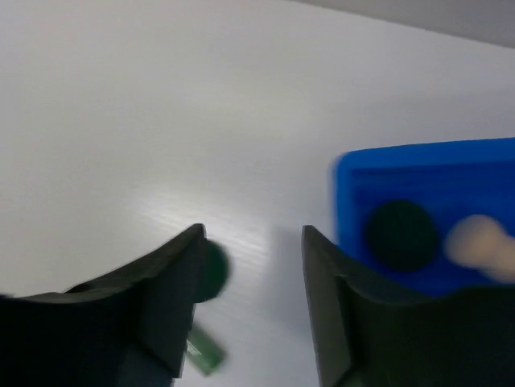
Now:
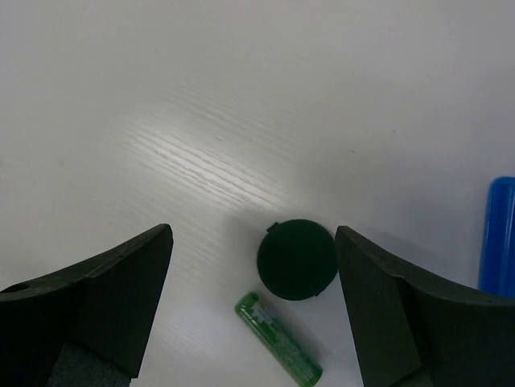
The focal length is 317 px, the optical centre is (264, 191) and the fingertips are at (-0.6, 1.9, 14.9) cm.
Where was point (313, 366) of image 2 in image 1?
[214, 355]
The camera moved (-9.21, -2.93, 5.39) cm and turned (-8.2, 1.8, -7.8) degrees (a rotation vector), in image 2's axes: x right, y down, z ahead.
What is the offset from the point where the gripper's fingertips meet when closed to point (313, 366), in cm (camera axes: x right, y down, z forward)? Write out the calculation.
In image 1: (214, 355)
Lens distortion: small
Corrected for the turn = (214, 355) rotated by (8.2, -1.8, 7.8) degrees = (189, 294)
Disparity in x = 189 - 313 = -124 px
Pixels from centre = 189 - 264 = -75 px
Depth = (focal length * move right - pixels from centre * move ahead) / disparity = (317 * (-9.21) - (-75) * 5.39) / (-124) = (-2919.57 - (-404.25)) / (-124) = -2515.32 / (-124) = 20.3 cm
Right of the camera = (x - centre x) * depth / focal length = (313 - 264) * 20.3 / 317 = 3.1 cm
Down from the camera = (y - centre y) * depth / focal length = (366 - 191) * 20.3 / 317 = 11.2 cm
Offset = (right, down, depth) - fingertips = (3.1, 11.2, 20.3) - (-0.6, 1.9, 14.9) = (3.7, 9.3, 5.4) cm
Between the fingers? no
